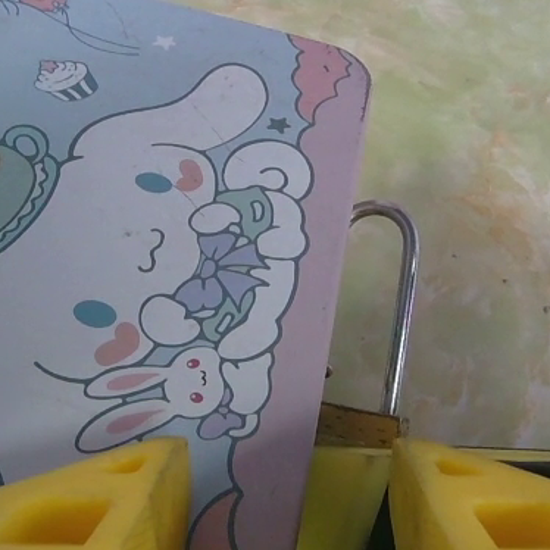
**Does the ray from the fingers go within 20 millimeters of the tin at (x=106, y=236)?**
No.

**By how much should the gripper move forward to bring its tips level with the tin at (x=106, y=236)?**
Roughly 41 millimeters.

